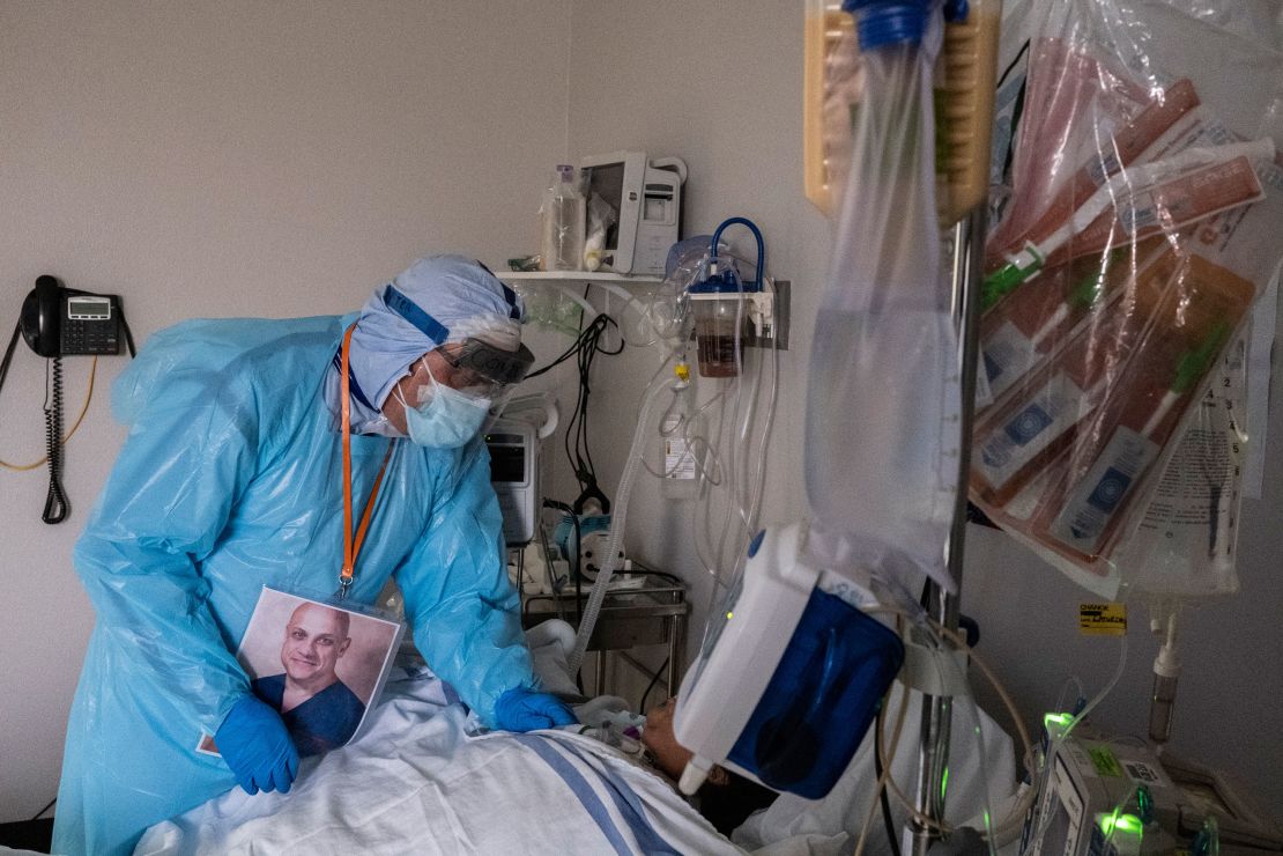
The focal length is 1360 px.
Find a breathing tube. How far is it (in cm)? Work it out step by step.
Location: (616, 532)
Endpoints: (572, 674), (665, 361)
Apparent size = sqrt((665 - 572)**2 + (674 - 361)**2) = 327 px
Real size ~ 55.6 cm
Depth = focal length * real size / apparent size = 1360 * 55.6 / 327 = 231.2 cm
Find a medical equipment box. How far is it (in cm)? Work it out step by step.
Location: (784, 674)
Endpoints: (750, 776), (800, 528)
Apparent size = sqrt((800 - 750)**2 + (776 - 528)**2) = 253 px
Real size ~ 22.4 cm
Depth = focal length * real size / apparent size = 1360 * 22.4 / 253 = 120.4 cm
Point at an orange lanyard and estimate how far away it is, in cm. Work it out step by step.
Location: (373, 493)
Endpoints: (346, 596), (350, 326)
Apparent size = sqrt((350 - 346)**2 + (596 - 326)**2) = 270 px
Real size ~ 39.2 cm
Depth = focal length * real size / apparent size = 1360 * 39.2 / 270 = 197.5 cm
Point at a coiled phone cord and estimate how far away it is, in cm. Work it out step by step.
Location: (54, 444)
Endpoints: (54, 356), (56, 523)
Apparent size = sqrt((56 - 54)**2 + (523 - 356)**2) = 167 px
Real size ~ 33.1 cm
Depth = focal length * real size / apparent size = 1360 * 33.1 / 167 = 269.6 cm
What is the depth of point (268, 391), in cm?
189.3
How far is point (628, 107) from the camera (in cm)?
287.5
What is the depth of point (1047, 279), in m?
1.35
